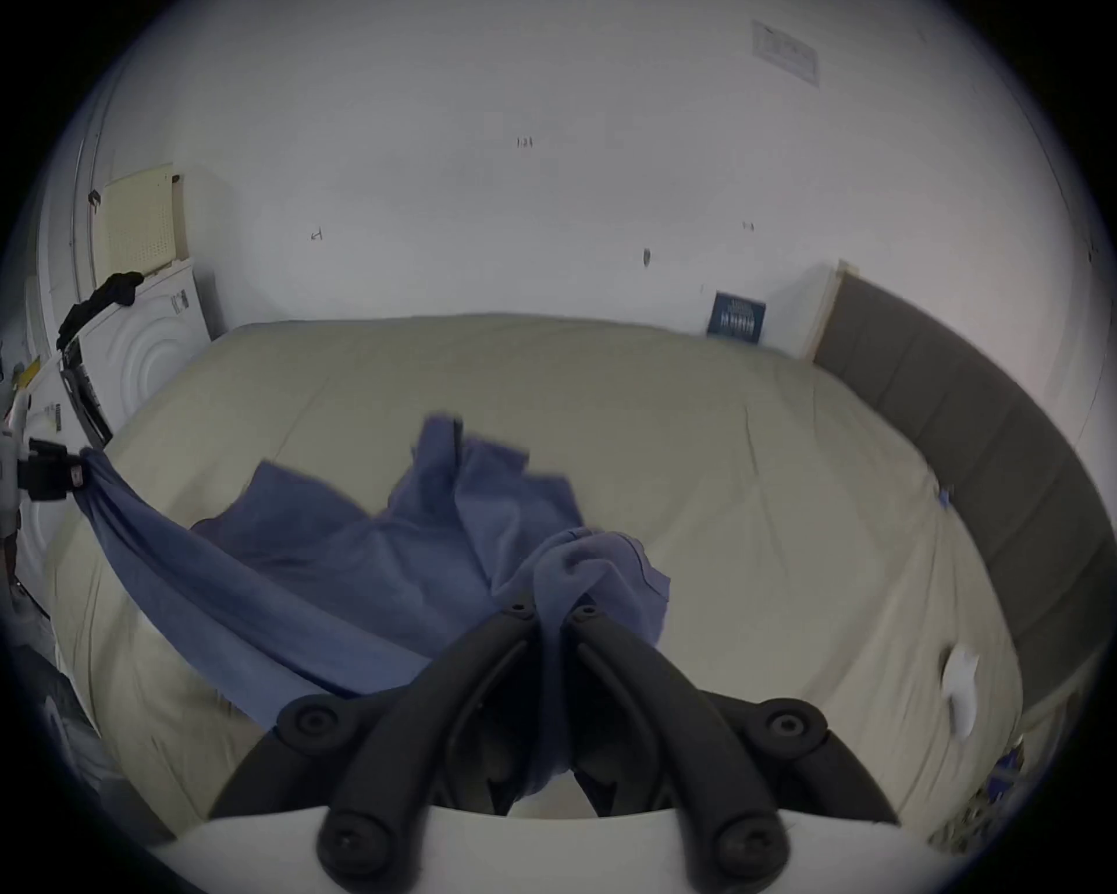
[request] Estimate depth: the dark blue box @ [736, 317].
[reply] Approx. 0.838 m
